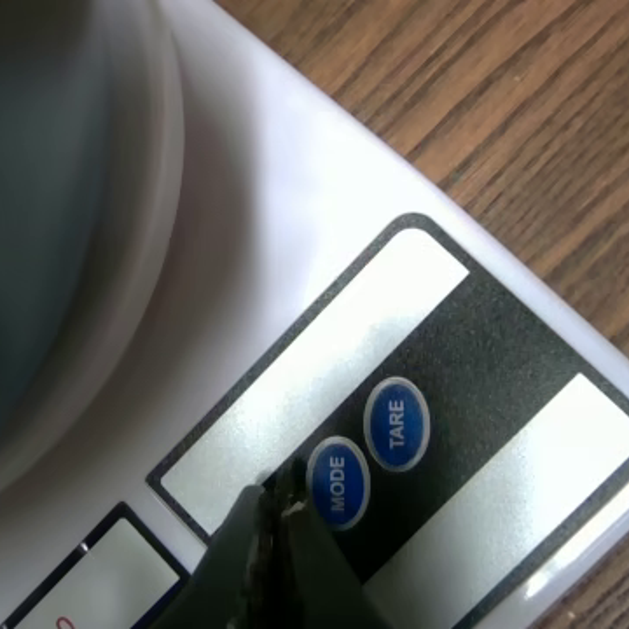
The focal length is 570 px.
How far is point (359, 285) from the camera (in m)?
0.098
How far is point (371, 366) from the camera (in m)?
0.097
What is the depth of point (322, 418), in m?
0.098
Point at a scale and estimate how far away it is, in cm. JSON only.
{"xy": [341, 299], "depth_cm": 9.9}
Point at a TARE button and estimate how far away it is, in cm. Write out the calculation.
Pixel: (395, 418)
Opposite edges: (396, 378), (396, 470)
Size in pixels = 470 - 378 = 92 px
Actual size ~ 1.6 cm
Depth = focal length * actual size / size in pixels = 570 * 1.6 / 92 = 9.9 cm
